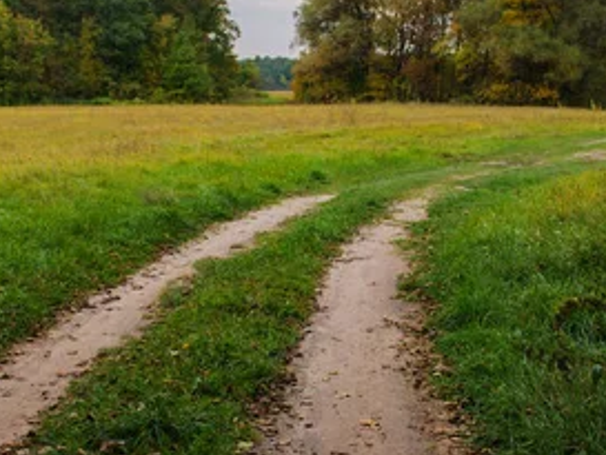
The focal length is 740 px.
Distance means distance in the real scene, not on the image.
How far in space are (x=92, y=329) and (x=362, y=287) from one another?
3.41 metres

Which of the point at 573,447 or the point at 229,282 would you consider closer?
the point at 573,447

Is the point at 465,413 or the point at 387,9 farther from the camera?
the point at 387,9

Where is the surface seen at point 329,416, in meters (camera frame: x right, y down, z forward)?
(0.21, 1.51, 5.94)

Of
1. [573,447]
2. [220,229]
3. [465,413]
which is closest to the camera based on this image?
[573,447]

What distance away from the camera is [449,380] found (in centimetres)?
655

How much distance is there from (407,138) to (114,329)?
876 inches

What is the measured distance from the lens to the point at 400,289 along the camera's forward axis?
941cm

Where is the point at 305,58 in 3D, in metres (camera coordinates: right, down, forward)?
(0.20, -15.59, 68.46)

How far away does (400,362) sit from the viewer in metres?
7.06

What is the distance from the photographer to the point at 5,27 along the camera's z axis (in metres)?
72.8

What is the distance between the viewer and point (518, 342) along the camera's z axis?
6817 mm

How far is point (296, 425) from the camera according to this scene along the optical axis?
5833 mm

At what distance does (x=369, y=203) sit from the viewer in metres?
14.9

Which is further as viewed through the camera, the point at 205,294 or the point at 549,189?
the point at 549,189

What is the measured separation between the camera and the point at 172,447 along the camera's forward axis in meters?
5.26

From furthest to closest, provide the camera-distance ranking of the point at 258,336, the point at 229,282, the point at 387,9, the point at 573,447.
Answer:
the point at 387,9, the point at 229,282, the point at 258,336, the point at 573,447

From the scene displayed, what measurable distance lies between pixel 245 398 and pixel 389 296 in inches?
133

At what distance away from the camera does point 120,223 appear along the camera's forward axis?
12.0 meters

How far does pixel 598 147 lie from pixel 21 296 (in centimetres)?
2256

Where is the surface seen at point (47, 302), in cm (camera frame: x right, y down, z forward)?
(-300, 89, 867)

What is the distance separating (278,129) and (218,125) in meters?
6.42

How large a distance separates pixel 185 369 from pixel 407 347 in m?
2.28
